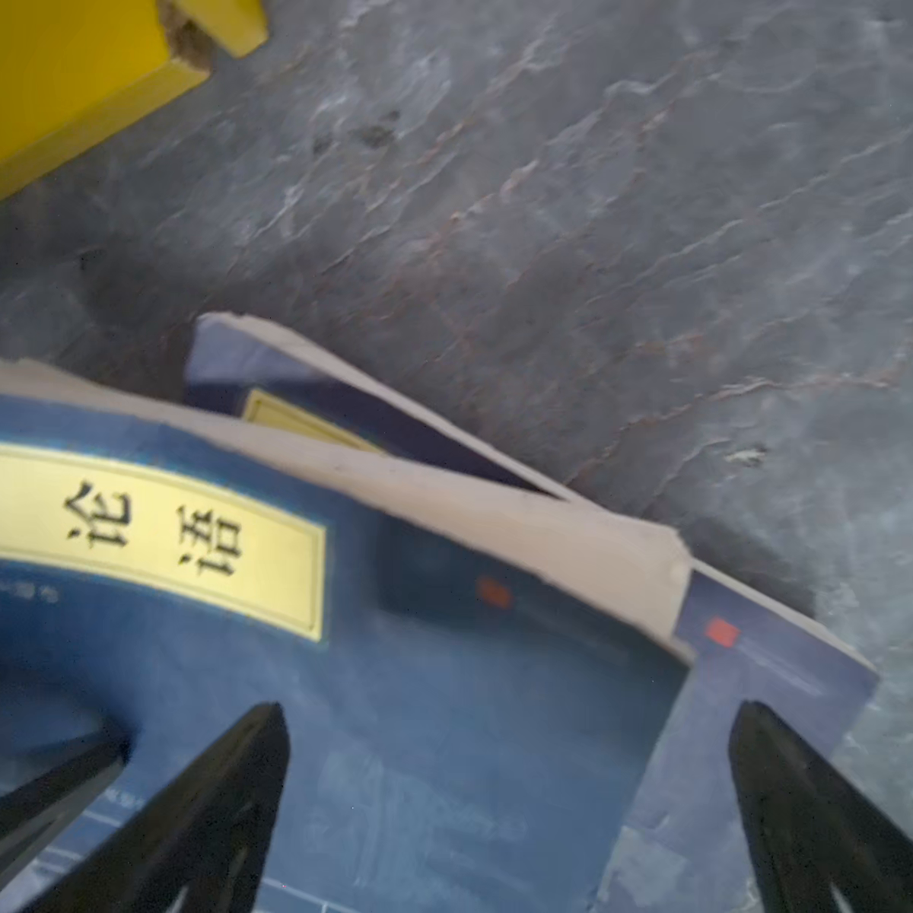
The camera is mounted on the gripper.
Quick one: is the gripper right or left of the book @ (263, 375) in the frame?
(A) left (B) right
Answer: B
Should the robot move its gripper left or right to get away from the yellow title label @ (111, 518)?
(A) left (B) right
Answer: B
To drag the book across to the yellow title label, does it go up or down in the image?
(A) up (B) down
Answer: B
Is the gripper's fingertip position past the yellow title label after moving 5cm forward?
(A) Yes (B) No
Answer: A
